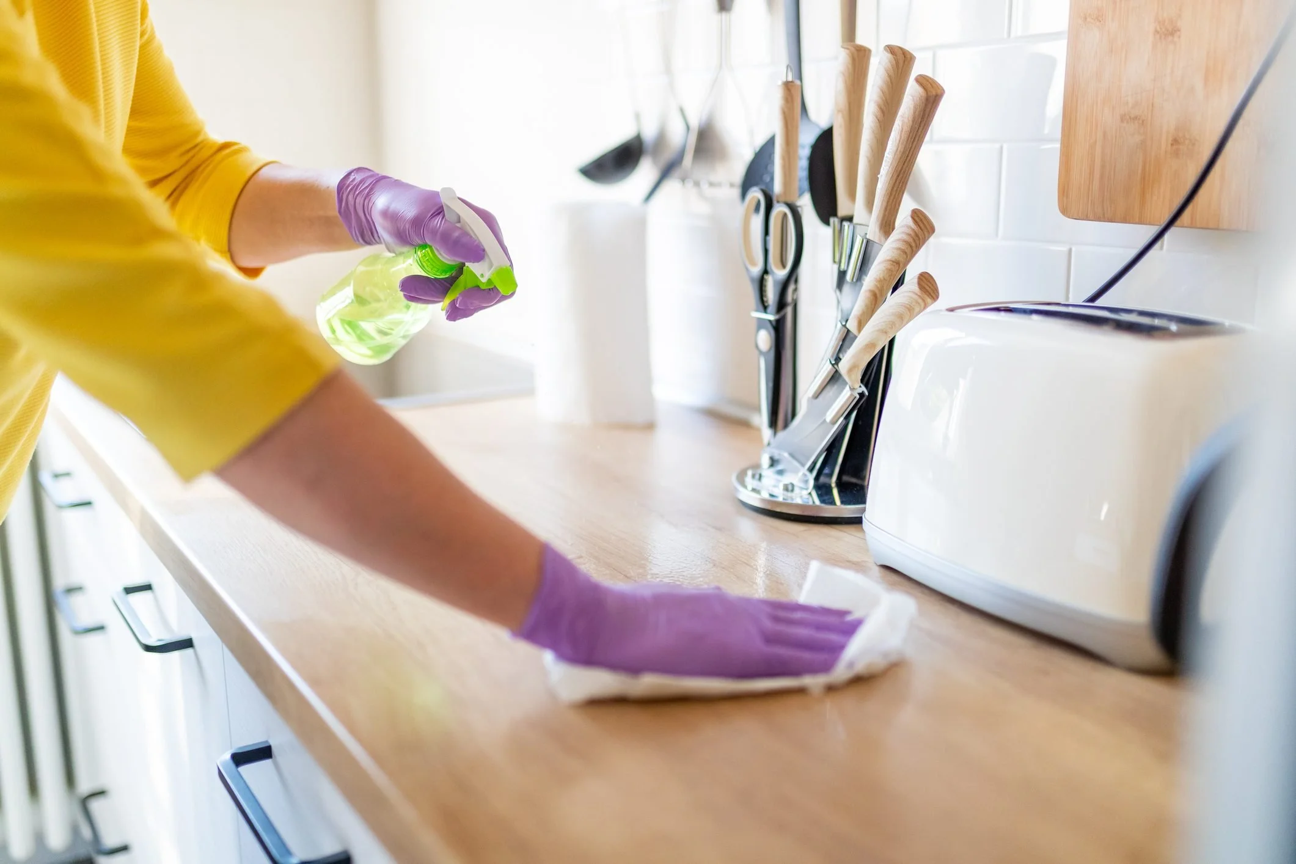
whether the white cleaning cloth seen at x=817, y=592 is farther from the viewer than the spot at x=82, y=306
yes
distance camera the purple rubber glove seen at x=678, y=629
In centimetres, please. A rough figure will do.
approximately 112cm
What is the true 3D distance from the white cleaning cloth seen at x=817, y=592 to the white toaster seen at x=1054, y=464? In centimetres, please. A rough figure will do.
approximately 19cm
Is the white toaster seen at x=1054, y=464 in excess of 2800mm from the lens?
no
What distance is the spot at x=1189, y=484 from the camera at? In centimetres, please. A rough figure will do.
approximately 113cm
